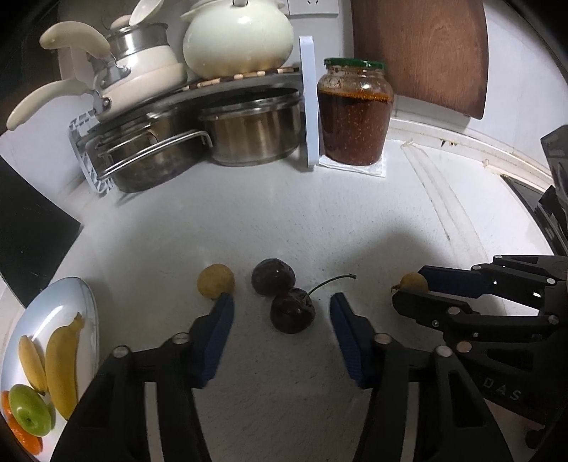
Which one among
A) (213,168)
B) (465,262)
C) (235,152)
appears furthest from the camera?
(213,168)

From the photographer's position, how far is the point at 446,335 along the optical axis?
7.7 cm

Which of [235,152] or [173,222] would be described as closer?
[173,222]

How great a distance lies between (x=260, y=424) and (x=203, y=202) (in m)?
0.230

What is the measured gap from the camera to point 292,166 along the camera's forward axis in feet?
0.934

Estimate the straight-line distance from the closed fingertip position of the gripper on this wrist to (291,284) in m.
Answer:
0.020

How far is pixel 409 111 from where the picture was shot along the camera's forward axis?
1.012 feet

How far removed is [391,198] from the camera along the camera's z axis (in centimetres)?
22.0

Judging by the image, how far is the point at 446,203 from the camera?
209 millimetres

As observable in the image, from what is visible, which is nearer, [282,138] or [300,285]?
[300,285]

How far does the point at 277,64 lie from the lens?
22.0 centimetres

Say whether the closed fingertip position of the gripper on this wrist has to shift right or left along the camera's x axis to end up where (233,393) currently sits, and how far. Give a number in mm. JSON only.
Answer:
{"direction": "left", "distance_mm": 29}

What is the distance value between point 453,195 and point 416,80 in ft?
0.691

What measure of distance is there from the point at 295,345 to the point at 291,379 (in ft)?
0.074

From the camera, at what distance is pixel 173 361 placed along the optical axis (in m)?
0.057

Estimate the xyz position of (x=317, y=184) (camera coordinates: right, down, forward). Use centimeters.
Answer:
(4.3, -6.7, 24.8)

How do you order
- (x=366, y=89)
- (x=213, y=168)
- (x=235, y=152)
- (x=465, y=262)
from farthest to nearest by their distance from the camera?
(x=213, y=168), (x=235, y=152), (x=366, y=89), (x=465, y=262)

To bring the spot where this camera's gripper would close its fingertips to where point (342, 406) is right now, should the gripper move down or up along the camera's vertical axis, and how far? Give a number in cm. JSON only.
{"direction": "down", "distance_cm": 6.0}

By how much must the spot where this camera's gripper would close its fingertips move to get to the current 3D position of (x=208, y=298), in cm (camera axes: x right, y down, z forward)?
(-5.1, 0.6, 1.5)

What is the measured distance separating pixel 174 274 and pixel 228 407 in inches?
4.69

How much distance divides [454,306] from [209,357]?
0.386 ft

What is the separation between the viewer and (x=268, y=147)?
0.926ft

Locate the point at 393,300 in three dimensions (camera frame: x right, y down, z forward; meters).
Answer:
(0.073, 0.038, 0.124)

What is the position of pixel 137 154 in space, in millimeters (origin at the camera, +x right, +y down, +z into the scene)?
(-192, -117, 229)

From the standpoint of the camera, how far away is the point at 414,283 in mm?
122

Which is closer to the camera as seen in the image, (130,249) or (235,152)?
(130,249)

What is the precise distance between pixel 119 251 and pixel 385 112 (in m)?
0.359
